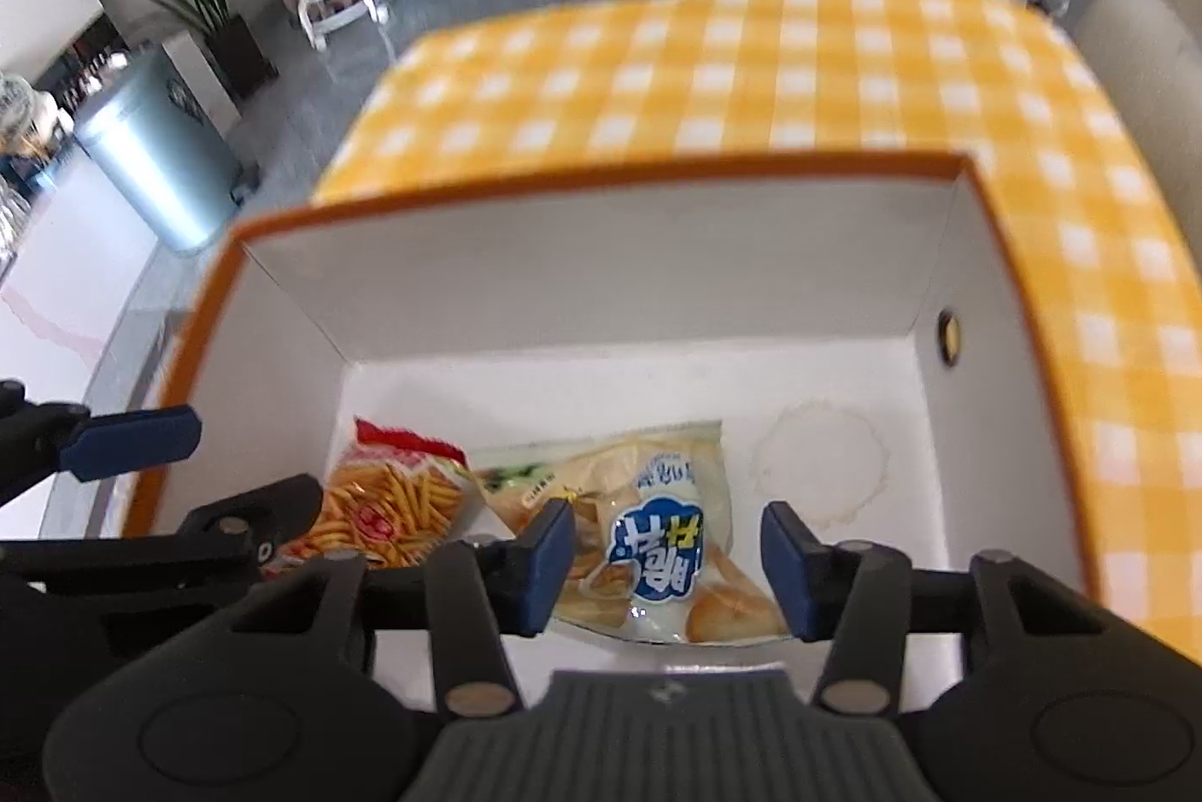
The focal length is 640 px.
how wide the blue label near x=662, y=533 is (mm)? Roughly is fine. 28mm
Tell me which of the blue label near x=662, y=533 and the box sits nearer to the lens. The blue label
